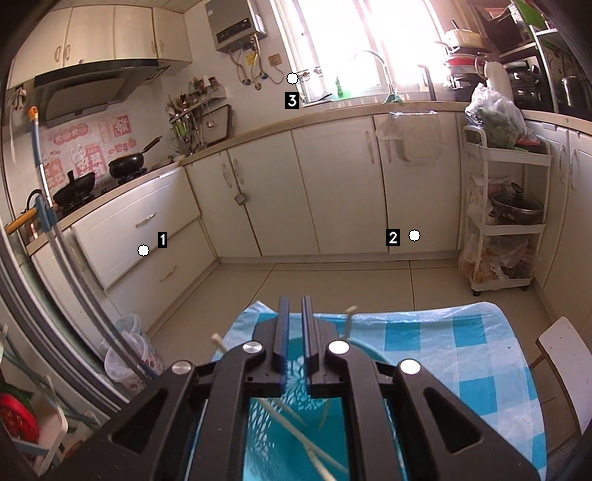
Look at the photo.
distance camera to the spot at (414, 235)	39.6 inches
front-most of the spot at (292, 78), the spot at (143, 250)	the spot at (143, 250)
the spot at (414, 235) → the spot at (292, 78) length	50.2 inches
